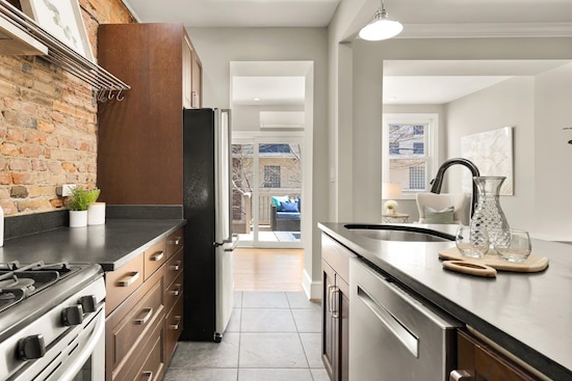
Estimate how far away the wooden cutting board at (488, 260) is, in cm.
96.2
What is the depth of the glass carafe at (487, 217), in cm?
106.2
